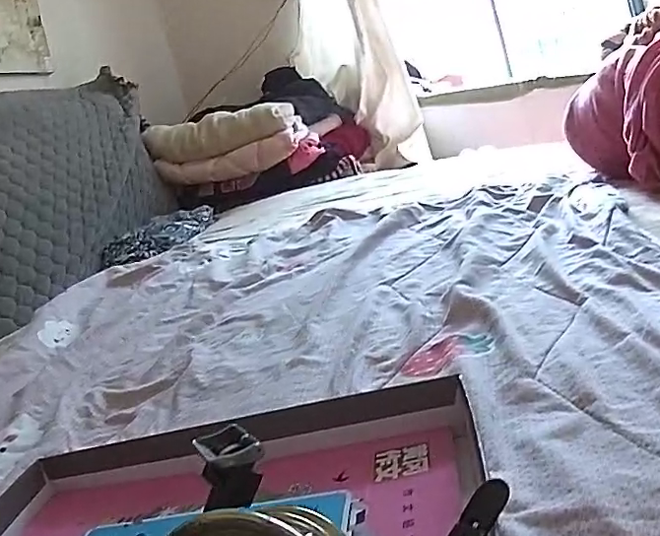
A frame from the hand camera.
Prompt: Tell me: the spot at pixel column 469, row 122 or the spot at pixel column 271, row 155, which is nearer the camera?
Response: spot at pixel column 271, row 155

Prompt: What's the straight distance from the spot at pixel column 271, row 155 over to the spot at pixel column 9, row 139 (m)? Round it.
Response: 0.9

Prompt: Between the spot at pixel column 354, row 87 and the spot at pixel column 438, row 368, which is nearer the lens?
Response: spot at pixel column 438, row 368

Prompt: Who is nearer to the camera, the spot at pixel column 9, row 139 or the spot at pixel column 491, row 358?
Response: spot at pixel column 491, row 358

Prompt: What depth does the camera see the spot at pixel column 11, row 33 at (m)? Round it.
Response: 1.7

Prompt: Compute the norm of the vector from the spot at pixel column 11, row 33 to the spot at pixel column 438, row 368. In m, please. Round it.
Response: 1.9

